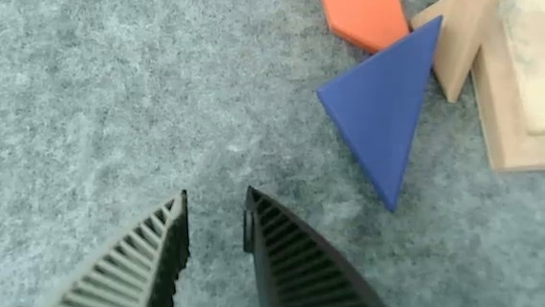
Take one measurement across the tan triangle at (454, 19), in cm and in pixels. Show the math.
True span ≈ 2.2 cm
Edges: (428, 7), (485, 34)
Span in pixels = √((485 − 428)² + (34 − 7)²) = 63 px
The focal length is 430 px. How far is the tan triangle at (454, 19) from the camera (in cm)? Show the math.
Depth = focal length × true span ÷ span in pixels = 430 × 2.2 ÷ 63 = 15.0 cm
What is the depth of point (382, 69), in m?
0.14
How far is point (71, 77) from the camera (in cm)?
16.4
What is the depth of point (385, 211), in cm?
14.8
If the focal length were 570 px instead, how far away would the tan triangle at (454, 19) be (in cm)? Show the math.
Depth = focal length × true span ÷ span in pixels = 570 × 2.2 ÷ 63 = 19.9 cm
